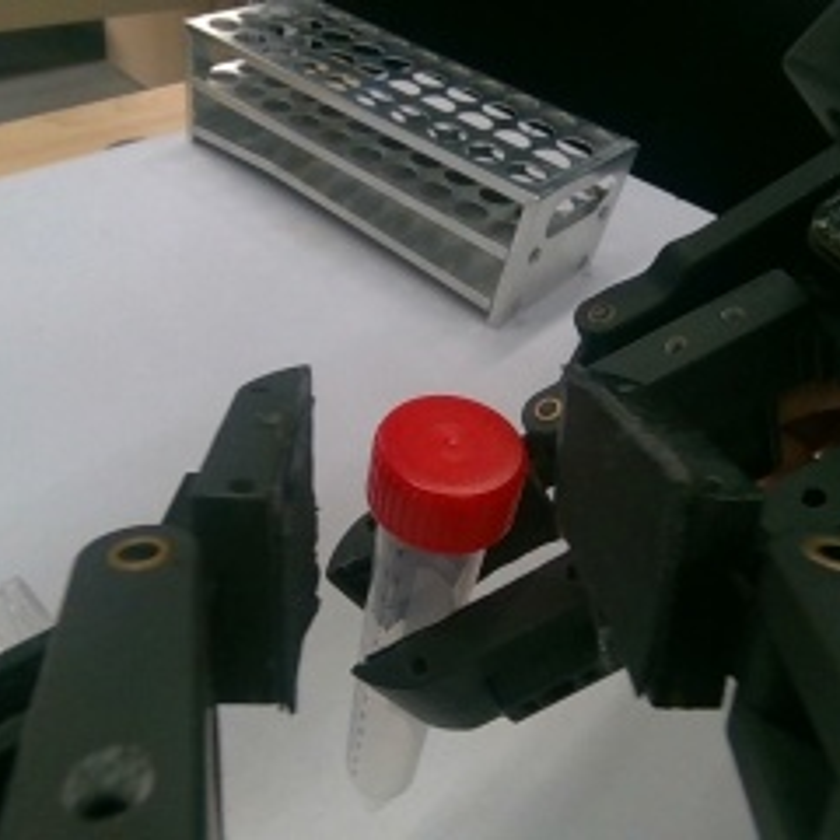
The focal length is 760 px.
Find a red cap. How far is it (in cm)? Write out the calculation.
Position in the image: (449, 449)
Edges: (371, 455), (520, 493)
Size in pixels = sqrt((520 - 371)^2 + (493 - 455)^2) = 154 px
Actual size ≈ 2.1 cm
Distance from the camera = focal length * actual size / size in pixels = 760 * 2.1 / 154 = 10.4 cm
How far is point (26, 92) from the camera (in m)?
2.005
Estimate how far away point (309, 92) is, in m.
0.395
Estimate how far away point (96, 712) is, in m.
0.055
